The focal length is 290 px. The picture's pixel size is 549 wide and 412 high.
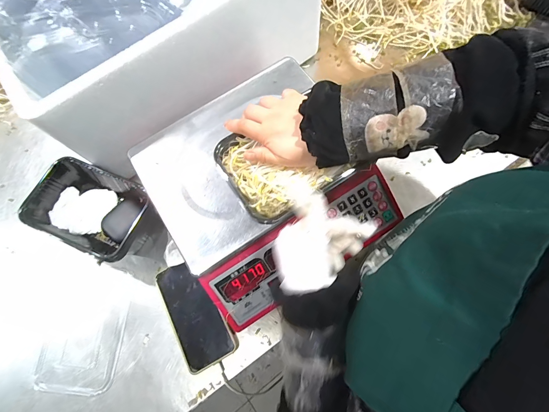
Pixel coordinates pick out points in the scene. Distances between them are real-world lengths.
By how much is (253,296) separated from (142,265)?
0.20 meters

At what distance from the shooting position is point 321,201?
0.27 m

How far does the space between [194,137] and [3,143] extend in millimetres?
442

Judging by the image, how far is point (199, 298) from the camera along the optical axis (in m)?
0.44

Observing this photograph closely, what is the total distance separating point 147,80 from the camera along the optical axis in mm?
396

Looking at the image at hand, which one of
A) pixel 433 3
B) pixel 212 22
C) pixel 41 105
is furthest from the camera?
pixel 433 3

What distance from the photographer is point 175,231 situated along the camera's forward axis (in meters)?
0.38

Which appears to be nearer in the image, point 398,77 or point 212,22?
point 398,77

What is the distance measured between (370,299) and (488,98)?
0.637 feet

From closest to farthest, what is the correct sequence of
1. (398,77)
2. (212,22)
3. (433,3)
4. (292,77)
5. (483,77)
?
(483,77), (398,77), (212,22), (292,77), (433,3)

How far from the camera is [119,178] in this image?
1.466 feet

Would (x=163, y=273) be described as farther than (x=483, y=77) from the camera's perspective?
Yes

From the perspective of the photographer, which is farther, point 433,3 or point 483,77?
point 433,3

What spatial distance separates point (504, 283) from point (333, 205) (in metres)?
0.25

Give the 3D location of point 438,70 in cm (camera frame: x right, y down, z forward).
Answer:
(14.7, -12.1, 25.6)

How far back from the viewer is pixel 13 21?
40.0cm

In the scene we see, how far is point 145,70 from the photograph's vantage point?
1.257ft

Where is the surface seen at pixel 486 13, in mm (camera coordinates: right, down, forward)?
(428, -390, 577)

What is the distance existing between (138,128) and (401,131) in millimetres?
376

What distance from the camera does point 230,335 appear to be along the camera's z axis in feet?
1.35

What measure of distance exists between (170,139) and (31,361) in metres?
0.39

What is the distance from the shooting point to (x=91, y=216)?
1.565ft

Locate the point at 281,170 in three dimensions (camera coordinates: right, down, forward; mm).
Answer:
(8, -41, 331)
